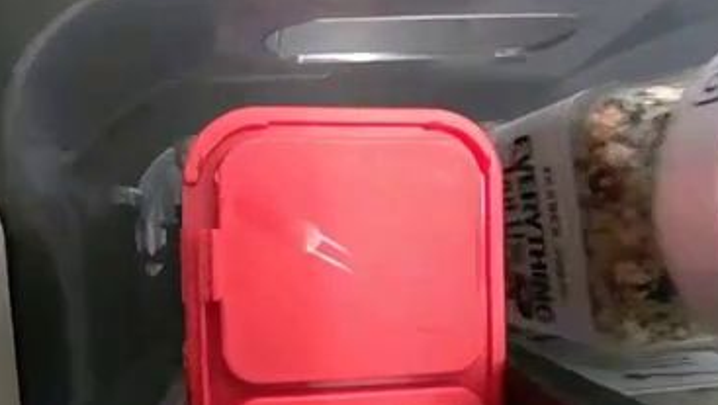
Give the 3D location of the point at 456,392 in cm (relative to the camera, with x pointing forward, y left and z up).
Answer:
(8.9, -1.3, -2.6)

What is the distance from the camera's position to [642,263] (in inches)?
3.59

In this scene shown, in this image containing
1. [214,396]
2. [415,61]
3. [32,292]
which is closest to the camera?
[214,396]

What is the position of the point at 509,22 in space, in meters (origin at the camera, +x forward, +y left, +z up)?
(0.199, -0.043, 0.052)

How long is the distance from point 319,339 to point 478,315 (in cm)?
2.3

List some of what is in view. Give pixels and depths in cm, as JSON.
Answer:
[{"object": "white-top jar", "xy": [717, 212], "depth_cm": 7.5}, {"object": "upright red-top jar", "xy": [343, 323], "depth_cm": 8.6}]

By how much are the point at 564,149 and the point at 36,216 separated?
0.438 feet

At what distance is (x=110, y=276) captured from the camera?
6.62 inches

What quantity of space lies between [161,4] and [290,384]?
0.130 metres

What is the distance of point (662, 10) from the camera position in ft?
0.686

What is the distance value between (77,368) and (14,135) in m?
0.065

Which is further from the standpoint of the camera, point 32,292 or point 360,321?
point 32,292

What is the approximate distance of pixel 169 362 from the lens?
90 millimetres

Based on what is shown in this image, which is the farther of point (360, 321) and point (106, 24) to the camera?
point (106, 24)

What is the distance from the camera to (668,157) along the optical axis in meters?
0.085

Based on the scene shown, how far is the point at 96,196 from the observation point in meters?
0.170

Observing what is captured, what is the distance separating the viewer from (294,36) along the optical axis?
7.25 inches

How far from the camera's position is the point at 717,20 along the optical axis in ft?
0.697
